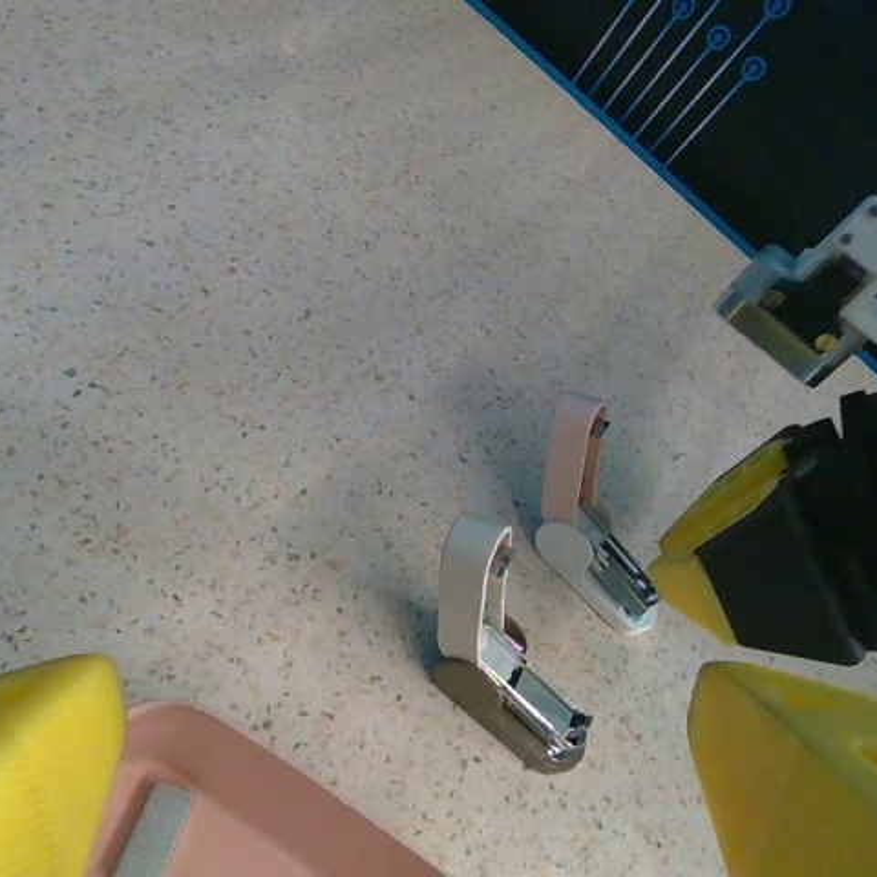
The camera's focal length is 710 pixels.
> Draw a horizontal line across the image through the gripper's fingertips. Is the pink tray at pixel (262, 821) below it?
Yes.
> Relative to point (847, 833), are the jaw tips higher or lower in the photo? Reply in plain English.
The jaw tips are higher in the photo.
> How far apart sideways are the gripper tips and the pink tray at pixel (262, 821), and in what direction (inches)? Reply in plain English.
Around 1.6 in left.
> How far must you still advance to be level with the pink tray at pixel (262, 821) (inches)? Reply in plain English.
2.5 in forward.
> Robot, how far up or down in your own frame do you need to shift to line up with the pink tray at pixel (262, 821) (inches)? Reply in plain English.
Go 4.6 in down.
